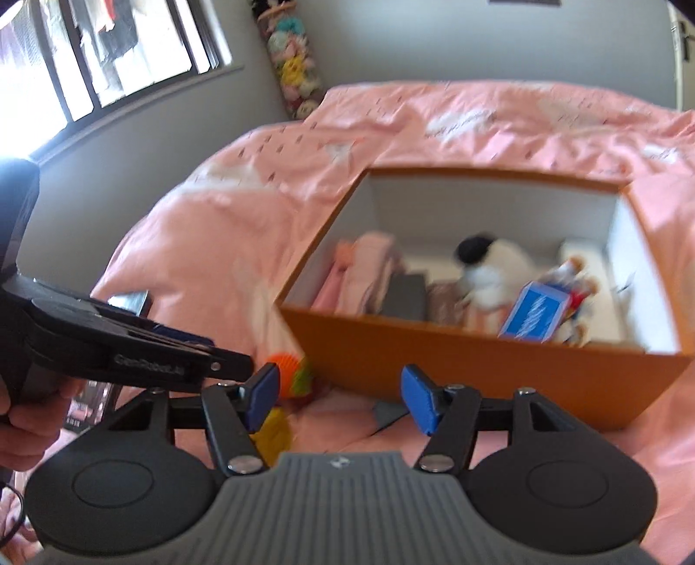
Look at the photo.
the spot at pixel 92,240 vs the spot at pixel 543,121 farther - The spot at pixel 92,240.
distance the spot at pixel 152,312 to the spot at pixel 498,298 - 30.8 cm.
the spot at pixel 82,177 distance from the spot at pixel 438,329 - 146.7 cm.
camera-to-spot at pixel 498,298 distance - 24.2 cm.
